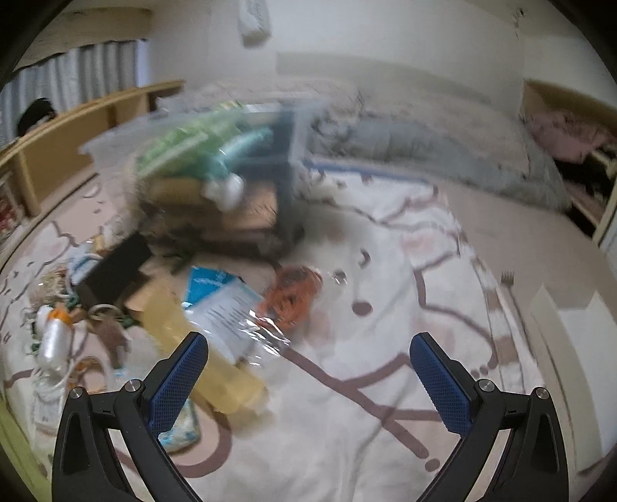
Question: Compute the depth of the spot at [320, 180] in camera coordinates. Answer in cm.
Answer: 44 centimeters

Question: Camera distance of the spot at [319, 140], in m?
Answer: 0.63 meters

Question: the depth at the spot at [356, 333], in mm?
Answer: 213 millimeters

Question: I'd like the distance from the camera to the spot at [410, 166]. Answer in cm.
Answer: 62 centimeters

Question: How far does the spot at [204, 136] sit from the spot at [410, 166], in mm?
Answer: 615 millimeters

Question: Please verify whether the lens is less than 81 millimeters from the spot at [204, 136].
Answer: no

